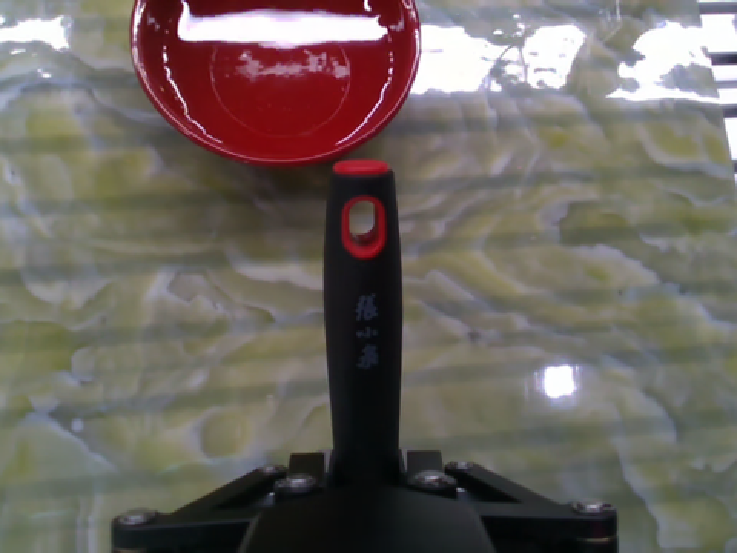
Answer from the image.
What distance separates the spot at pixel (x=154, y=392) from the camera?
39.4cm.

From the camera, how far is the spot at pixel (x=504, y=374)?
41.5cm.

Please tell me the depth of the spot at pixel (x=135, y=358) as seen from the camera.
39.7cm.

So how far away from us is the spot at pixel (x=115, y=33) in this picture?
44.1cm.

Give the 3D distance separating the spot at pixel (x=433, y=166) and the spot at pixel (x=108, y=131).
20.2cm.

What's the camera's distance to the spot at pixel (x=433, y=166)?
44.1cm.

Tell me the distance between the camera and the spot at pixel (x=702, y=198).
45.3cm.

